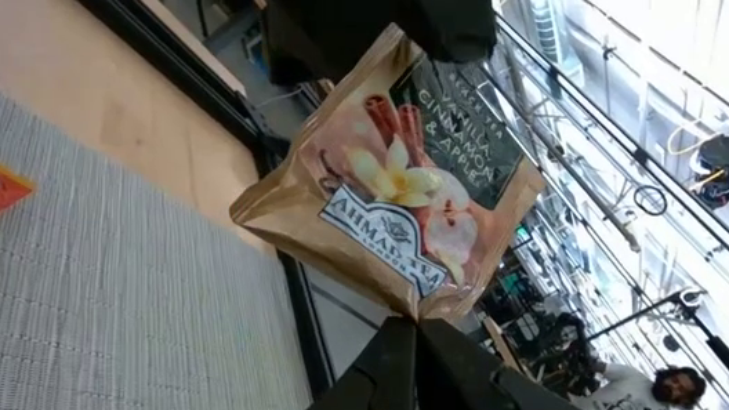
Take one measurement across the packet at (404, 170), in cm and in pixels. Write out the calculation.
True size ~ 6.2 cm
Edges: (311, 116), (512, 233)
Size in pixels = sqrt((512 - 311)**2 + (233 - 116)**2) = 233 px
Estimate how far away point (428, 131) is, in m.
0.115
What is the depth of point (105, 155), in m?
0.321
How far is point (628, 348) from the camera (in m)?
3.504
